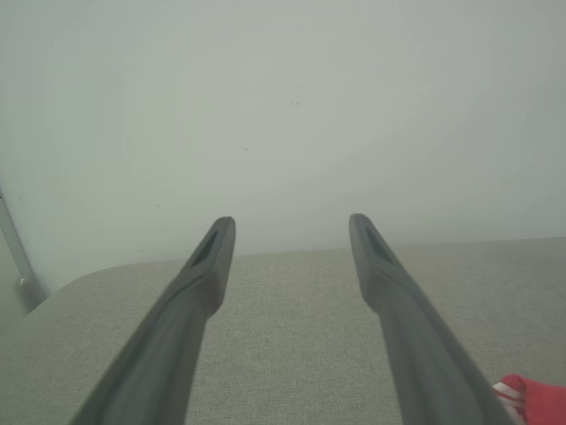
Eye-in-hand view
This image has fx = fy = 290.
> When you look at this picture and think about how far things are from the camera, which would you say is nearer, the spot at pixel <19, 123> or the spot at pixel <338, 298>?
The spot at pixel <338, 298>
> How far back from the lens is the spot at pixel <407, 182>?
63.8 cm
> Farther one, the spot at pixel <537, 87> or the spot at pixel <516, 258>?
The spot at pixel <537, 87>
> I want to know how far the spot at pixel <319, 28> is from the camera.
53.5 cm
> How much is the distance from the spot at pixel <319, 28> to the spot at pixel <507, 140>?
48.1 cm
